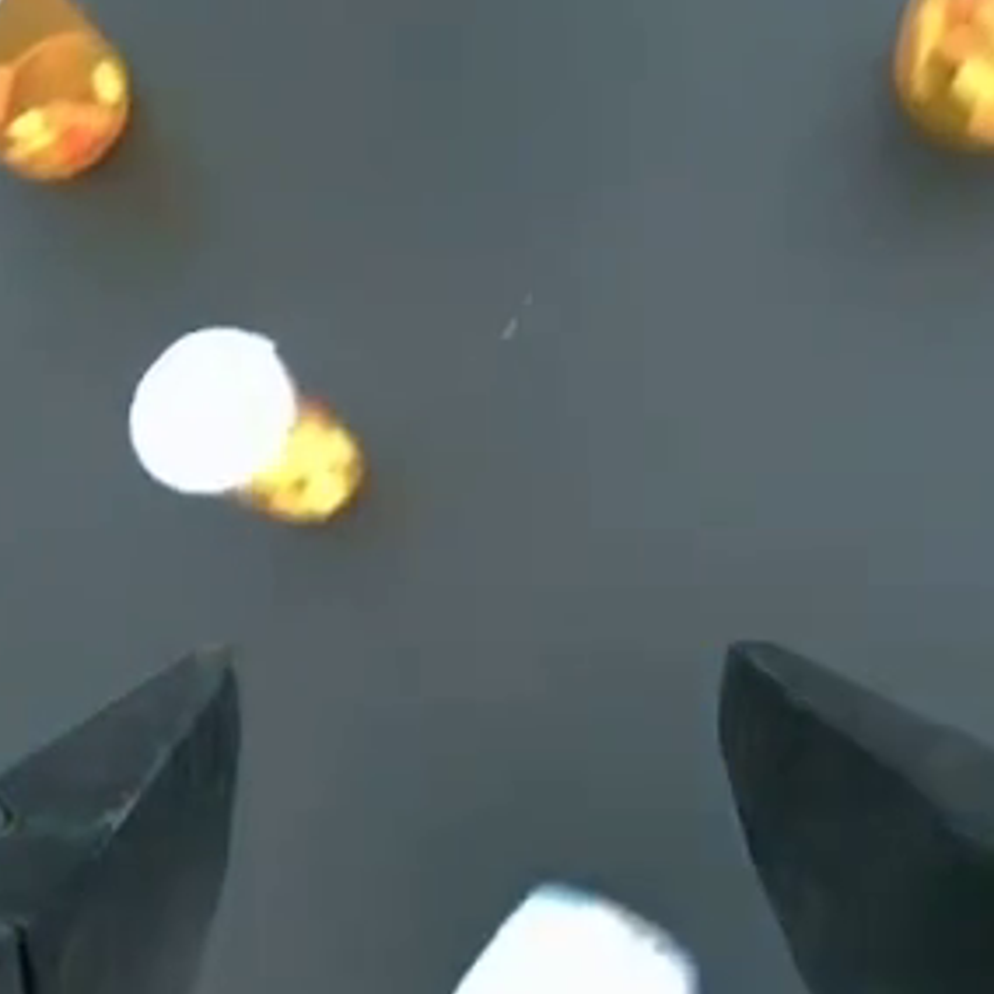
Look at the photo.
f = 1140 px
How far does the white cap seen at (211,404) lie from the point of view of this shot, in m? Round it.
0.19

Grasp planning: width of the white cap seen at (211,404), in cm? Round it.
3

